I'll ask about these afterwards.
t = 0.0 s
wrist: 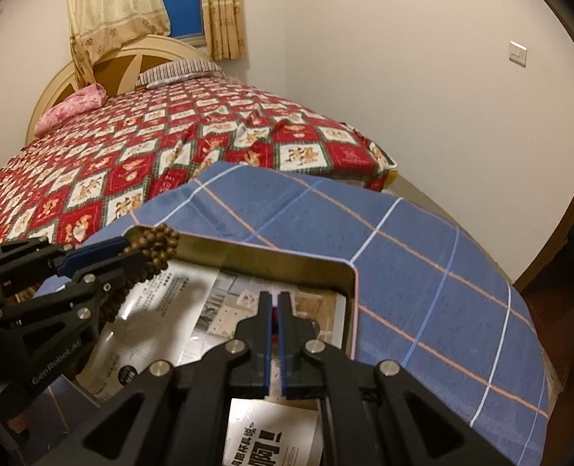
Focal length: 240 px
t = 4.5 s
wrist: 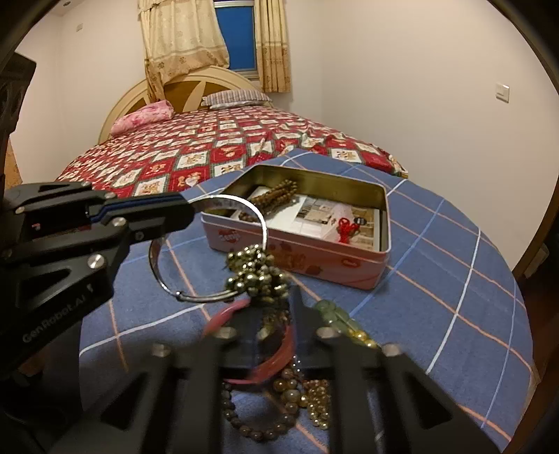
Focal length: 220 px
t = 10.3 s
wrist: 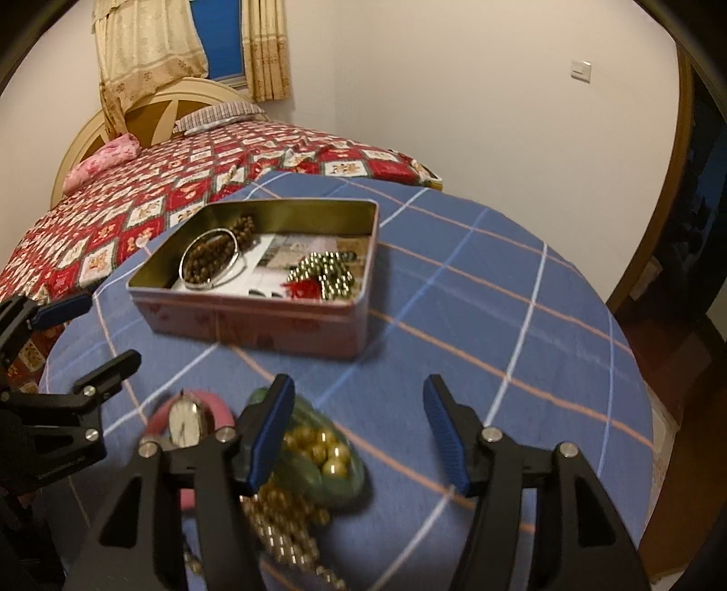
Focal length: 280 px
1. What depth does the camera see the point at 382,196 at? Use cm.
I'd say 34 cm.
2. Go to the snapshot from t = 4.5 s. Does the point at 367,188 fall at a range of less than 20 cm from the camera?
no
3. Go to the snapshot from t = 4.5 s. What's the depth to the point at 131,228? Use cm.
Around 9 cm.
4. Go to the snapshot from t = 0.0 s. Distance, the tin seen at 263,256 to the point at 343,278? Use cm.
I'd say 6 cm.
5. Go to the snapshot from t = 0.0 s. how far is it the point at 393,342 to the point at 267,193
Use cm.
~20 cm
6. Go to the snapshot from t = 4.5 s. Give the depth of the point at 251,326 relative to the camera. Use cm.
8 cm, roughly.
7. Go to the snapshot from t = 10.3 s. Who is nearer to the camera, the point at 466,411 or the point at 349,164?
the point at 466,411
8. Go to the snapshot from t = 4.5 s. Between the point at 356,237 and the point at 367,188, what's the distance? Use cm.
Around 8 cm, point to point.
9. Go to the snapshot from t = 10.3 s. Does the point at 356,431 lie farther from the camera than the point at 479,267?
no
